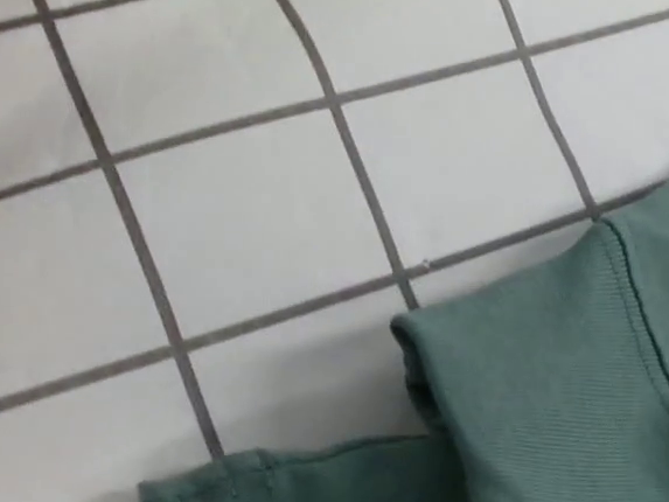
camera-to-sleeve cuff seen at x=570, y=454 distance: 19 cm
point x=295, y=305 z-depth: 21 cm
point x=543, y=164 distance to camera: 23 cm
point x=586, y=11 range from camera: 25 cm
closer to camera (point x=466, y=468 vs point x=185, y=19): point x=466, y=468
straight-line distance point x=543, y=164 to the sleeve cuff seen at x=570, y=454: 7 cm
